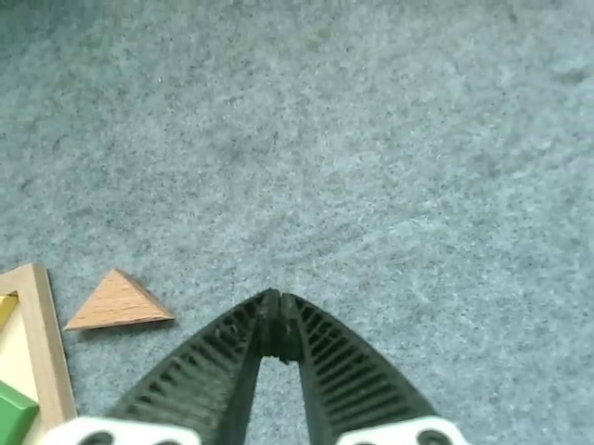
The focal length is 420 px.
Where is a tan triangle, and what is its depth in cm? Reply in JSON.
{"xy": [118, 303], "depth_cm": 17.9}
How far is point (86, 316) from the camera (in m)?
0.18
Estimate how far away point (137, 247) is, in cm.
19.5
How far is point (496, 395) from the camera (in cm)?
16.1
